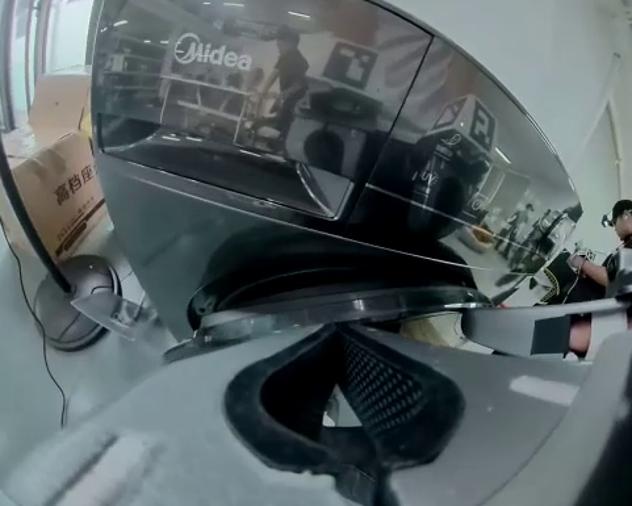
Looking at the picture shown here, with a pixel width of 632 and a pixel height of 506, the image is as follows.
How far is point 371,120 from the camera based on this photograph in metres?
0.084

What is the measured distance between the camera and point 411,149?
92 millimetres

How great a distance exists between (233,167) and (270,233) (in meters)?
0.050

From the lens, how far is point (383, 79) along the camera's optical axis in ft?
0.229

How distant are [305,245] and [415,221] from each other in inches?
3.15

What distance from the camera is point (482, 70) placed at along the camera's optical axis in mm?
58

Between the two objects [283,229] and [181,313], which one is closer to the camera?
[283,229]

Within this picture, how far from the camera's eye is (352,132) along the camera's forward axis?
0.291 feet

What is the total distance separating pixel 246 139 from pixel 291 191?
0.126ft

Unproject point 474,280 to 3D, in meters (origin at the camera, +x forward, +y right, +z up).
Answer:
(0.193, 0.185, -0.037)

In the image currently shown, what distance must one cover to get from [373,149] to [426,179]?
0.040 metres

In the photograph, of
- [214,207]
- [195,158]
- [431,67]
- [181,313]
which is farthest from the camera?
[181,313]

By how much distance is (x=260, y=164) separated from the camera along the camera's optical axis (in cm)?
10.3

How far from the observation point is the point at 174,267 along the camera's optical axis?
0.177 meters

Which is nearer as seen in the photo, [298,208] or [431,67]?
[431,67]

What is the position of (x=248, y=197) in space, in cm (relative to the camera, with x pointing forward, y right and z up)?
(11.7, -4.2, 3.3)

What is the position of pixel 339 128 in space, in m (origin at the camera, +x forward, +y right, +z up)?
(0.087, 0.011, 0.063)

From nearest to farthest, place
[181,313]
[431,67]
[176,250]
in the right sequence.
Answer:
[431,67]
[176,250]
[181,313]

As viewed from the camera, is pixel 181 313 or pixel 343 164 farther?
pixel 181 313

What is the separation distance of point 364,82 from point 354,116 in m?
0.017

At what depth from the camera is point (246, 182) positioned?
0.110 m

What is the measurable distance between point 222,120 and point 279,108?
0.102 ft

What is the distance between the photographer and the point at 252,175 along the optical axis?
0.107 metres
